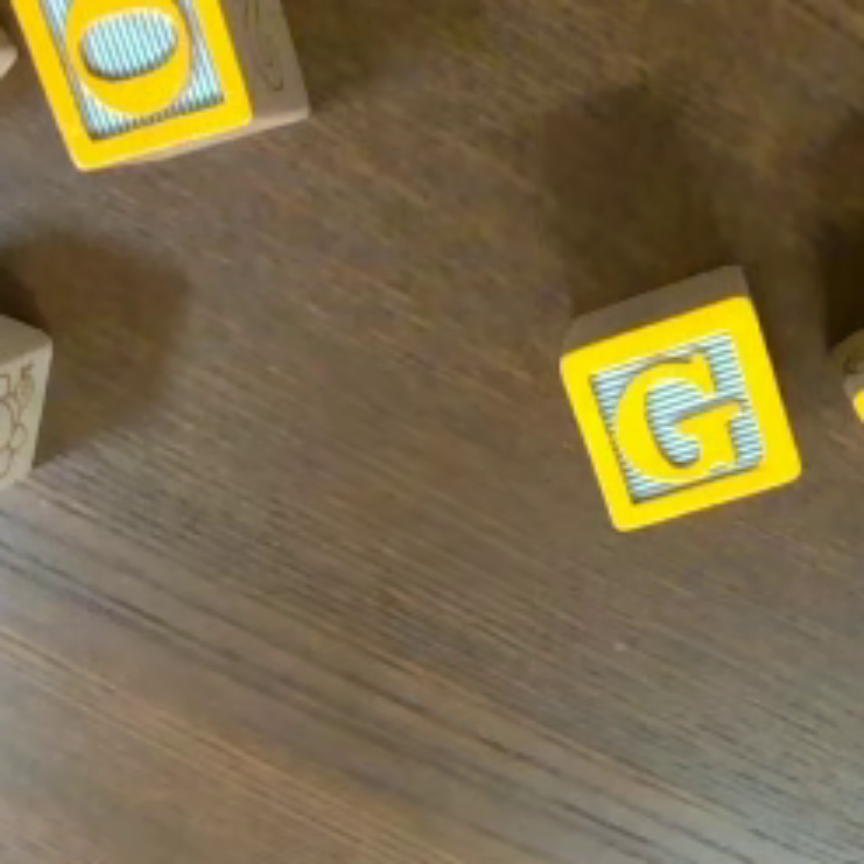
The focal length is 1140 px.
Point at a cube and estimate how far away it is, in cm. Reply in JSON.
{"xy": [669, 379], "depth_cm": 17.2}
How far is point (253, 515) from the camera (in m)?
0.22
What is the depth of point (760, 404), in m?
0.17
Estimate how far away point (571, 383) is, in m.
0.17
